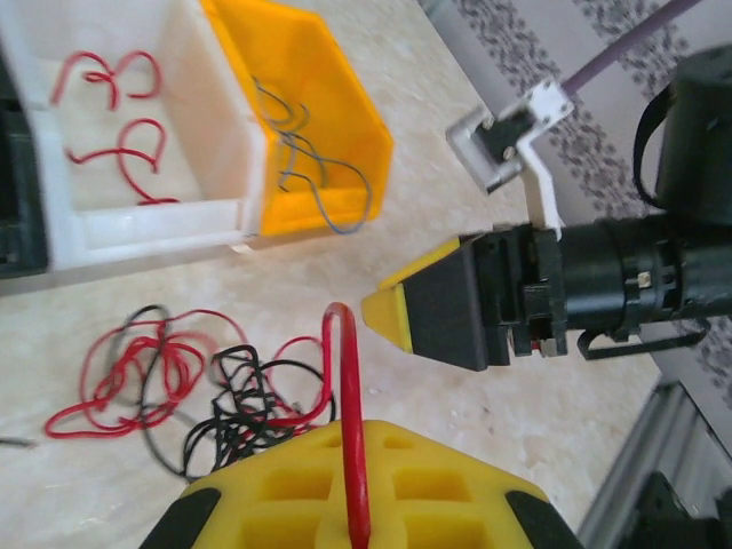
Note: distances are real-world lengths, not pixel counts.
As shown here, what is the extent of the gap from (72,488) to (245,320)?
0.428 ft

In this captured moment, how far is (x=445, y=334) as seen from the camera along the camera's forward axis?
213 millimetres

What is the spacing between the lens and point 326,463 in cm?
7.3

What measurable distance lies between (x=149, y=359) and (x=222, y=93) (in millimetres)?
170

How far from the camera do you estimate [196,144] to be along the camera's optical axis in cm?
31.9

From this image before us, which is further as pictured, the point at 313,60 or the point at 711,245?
the point at 313,60

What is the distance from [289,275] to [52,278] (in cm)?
15.1

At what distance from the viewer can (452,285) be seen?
209 mm

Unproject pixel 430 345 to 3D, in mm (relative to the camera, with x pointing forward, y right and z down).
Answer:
(216, 35, 32)

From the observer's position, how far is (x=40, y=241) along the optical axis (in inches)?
8.33

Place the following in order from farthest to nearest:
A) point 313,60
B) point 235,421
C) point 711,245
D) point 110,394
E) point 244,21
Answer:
point 313,60 → point 244,21 → point 235,421 → point 110,394 → point 711,245

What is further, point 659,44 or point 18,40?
point 659,44

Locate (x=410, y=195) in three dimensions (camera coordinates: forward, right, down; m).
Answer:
(0.480, 0.055, -0.089)

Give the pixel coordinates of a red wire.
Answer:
(344, 379)

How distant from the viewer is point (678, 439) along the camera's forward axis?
0.569m

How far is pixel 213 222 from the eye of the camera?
276 mm

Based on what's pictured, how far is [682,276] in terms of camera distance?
0.677 feet

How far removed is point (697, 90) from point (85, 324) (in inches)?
12.10
